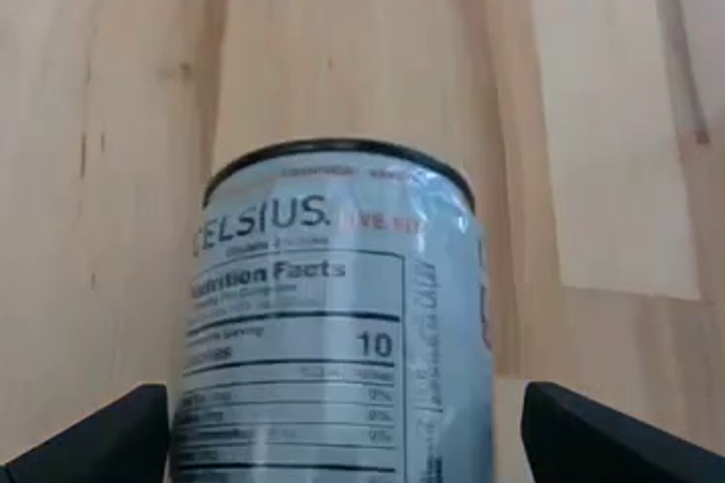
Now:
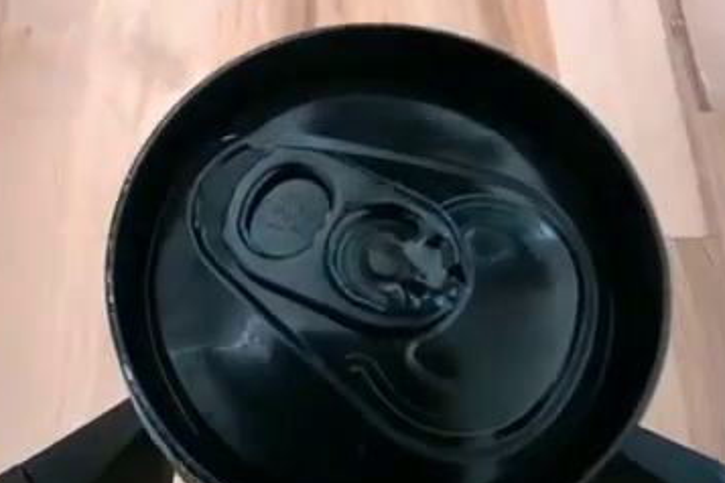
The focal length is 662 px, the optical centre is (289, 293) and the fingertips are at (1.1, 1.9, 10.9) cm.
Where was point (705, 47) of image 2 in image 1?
[706, 67]
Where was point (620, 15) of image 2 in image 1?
[614, 9]
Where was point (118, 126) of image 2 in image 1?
out of view
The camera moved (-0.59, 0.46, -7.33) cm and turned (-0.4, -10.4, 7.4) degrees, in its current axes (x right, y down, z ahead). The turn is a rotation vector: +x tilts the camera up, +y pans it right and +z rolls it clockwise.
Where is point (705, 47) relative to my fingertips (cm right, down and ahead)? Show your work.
Same point in image 1: (706, 67)
Lens distortion: small
Corrected for the turn = (706, 67) rotated by (0.4, 10.4, -7.4) degrees = (859, -39)
Shift in x = 859 - 705 = 154 px
Pixels from centre = 859 - 289 = 570 px
Depth = (focal length × move right - pixels from centre × move ahead) / shift = (662 × (-0.59) - 570 × (-7.33)) / 154 = (-390.58 - (-4178.1)) / 154 = 3787.52 / 154 = 24.6 cm
Right of the camera ≈ 15.7 cm
Down from the camera ≈ -9.3 cm
From the fingertips = (right, down, depth) - fingertips = (15.7, -9.3, 24.6) - (1.1, 1.9, 10.9) = (14.6, -11.2, 13.7) cm
Between the fingers? no
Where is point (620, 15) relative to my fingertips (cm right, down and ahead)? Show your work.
Same point in image 1: (614, 9)
Lens distortion: small
Corrected for the turn = (614, 9) rotated by (0.4, 10.4, -7.4) degrees = (734, -81)
Shift in x = 734 - 620 = 114 px
Pixels from centre = 734 - 289 = 445 px
Depth = (focal length × move right - pixels from centre × move ahead) / shift = (662 × (-0.59) - 445 × (-7.33)) / 114 = (-390.58 - (-3261.85)) / 114 = 2871.27 / 114 = 25.2 cm
Right of the camera ≈ 12.7 cm
Down from the camera ≈ -10.7 cm
From the fingertips = (right, down, depth) - fingertips = (12.7, -10.7, 25.2) - (1.1, 1.9, 10.9) = (11.6, -12.6, 14.3) cm
Between the fingers? no
